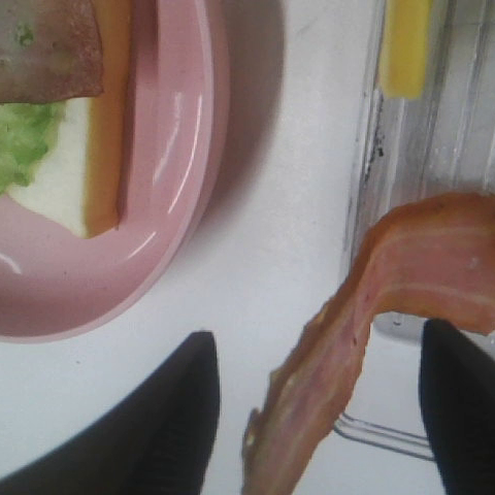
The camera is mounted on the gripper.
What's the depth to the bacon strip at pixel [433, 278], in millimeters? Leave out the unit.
173
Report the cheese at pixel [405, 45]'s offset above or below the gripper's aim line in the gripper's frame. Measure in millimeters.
up by 70
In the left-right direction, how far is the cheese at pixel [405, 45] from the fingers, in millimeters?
right by 16
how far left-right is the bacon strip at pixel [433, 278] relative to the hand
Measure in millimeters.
right by 42
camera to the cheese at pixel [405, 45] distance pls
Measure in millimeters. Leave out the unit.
89
